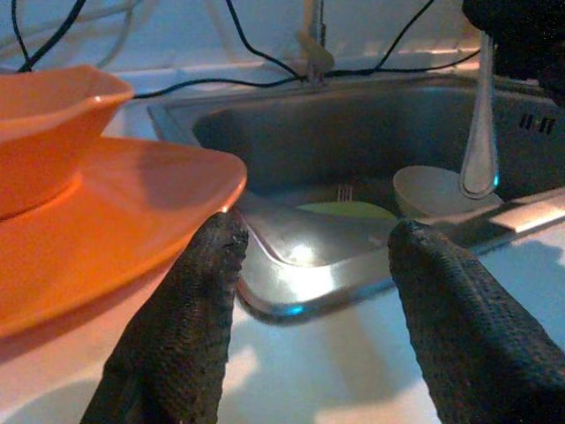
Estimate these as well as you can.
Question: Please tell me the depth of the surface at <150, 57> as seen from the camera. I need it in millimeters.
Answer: 502 millimeters

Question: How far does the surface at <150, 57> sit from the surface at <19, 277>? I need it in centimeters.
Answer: 44 centimeters

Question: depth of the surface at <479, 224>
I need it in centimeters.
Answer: 19 centimeters

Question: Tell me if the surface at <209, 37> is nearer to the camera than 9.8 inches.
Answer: nope

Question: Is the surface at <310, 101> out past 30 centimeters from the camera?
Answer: yep

